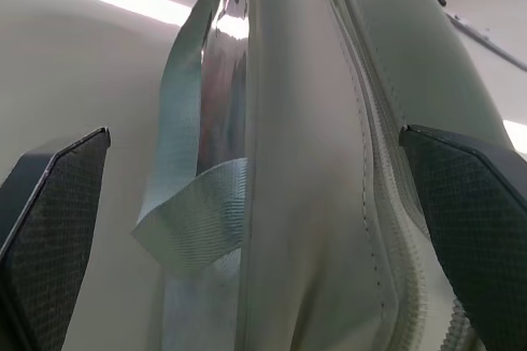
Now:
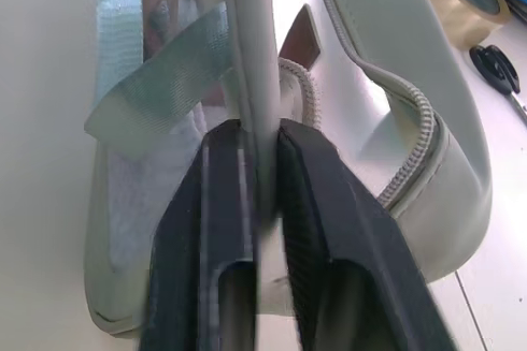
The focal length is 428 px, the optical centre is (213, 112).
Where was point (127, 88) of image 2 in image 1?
moved
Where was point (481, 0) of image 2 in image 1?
out of view
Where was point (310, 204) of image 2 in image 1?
on the gripper
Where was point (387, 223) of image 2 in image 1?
on the gripper
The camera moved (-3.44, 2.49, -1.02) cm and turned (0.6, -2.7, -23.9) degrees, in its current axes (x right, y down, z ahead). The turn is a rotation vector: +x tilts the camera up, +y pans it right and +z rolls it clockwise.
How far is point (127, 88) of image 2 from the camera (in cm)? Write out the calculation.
In image 1: it moved, so can't triangulate
Depth ~ 11.8 cm
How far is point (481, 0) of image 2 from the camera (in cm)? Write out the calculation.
In image 1: out of view, so can't triangulate
Depth ~ 45.7 cm
